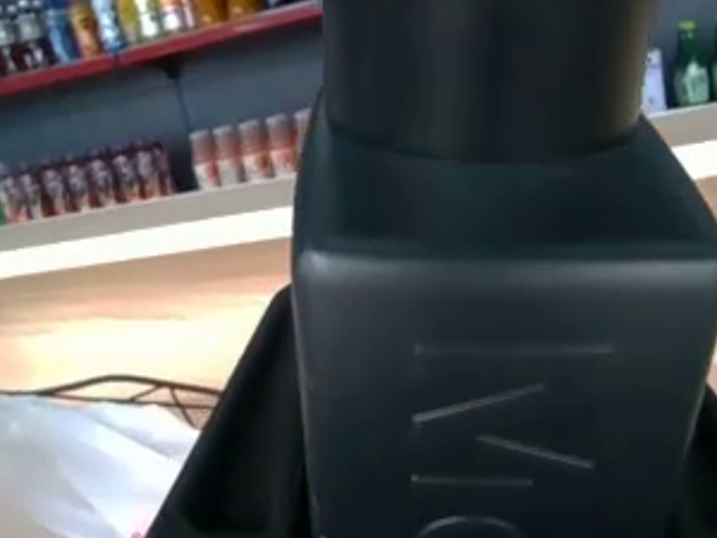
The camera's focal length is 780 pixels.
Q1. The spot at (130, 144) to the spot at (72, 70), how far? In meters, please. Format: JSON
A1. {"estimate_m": 0.2}

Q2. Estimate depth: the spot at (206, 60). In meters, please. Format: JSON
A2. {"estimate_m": 2.2}

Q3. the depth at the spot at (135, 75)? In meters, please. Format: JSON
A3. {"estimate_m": 2.3}

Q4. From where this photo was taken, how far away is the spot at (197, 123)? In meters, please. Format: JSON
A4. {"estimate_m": 2.3}

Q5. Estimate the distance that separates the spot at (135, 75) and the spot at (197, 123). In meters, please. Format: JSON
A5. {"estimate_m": 0.2}

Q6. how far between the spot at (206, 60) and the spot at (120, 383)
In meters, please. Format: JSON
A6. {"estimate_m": 1.6}

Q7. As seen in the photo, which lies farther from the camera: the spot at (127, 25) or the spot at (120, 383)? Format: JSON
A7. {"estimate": "spot at (127, 25)"}

